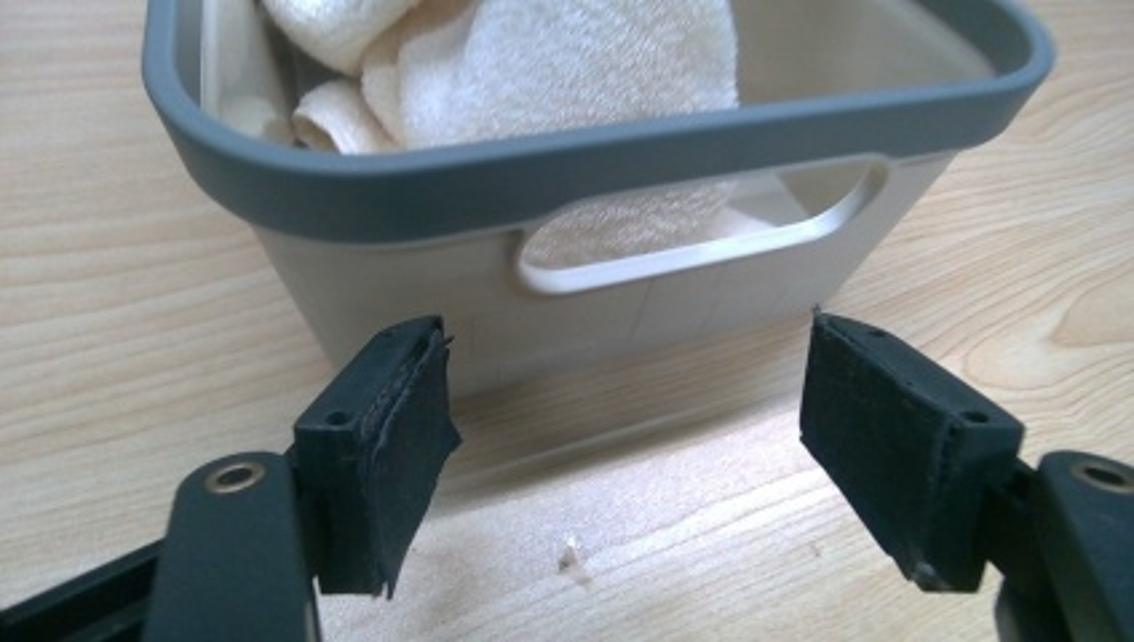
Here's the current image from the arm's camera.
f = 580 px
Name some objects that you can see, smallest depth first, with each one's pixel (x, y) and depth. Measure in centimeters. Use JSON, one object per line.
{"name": "gray plastic basket", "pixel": [849, 111], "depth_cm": 10.8}
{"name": "white towel", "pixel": [447, 73], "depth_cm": 15.3}
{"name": "white towel", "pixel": [332, 116], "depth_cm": 17.9}

